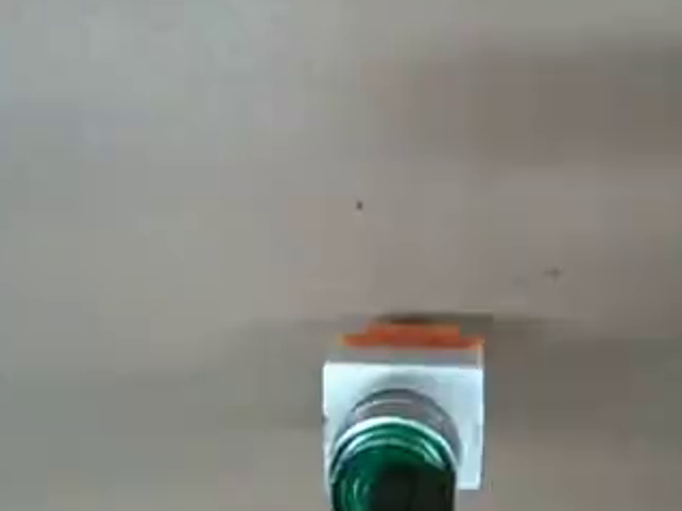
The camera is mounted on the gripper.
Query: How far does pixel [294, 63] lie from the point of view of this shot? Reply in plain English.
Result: The camera is 216 mm from pixel [294, 63].
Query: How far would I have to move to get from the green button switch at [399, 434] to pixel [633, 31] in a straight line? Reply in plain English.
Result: Roughly 116 mm.
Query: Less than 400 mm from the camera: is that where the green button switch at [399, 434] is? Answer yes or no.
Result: Yes
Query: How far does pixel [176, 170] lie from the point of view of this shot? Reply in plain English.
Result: That's 227 mm.
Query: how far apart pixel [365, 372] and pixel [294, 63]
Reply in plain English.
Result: About 82 mm, straight-line.
